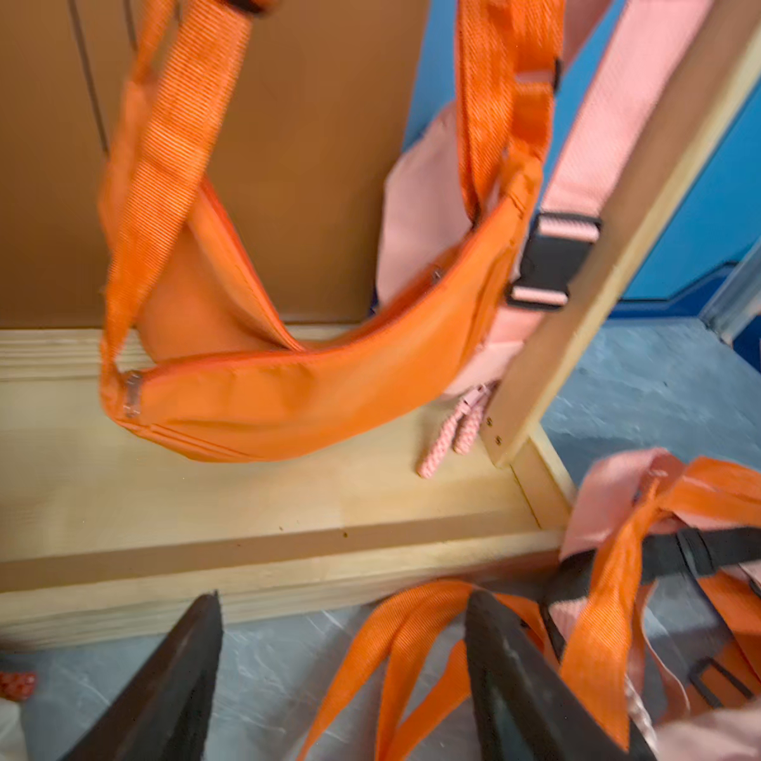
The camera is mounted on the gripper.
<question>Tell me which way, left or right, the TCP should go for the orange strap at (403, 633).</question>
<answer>right</answer>
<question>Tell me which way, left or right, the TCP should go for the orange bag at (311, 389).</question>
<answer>left</answer>
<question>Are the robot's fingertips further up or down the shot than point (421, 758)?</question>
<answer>up</answer>
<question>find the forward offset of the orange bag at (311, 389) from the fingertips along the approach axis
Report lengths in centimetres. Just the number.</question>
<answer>18.6</answer>
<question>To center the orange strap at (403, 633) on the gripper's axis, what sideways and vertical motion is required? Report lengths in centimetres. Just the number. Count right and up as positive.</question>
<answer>3.9, -19.4</answer>
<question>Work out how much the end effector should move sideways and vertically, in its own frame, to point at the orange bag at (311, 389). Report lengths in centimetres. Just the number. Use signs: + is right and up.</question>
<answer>-2.4, -4.8</answer>
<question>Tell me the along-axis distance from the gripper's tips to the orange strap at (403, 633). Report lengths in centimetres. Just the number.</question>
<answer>12.4</answer>
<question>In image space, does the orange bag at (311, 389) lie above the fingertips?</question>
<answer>yes</answer>
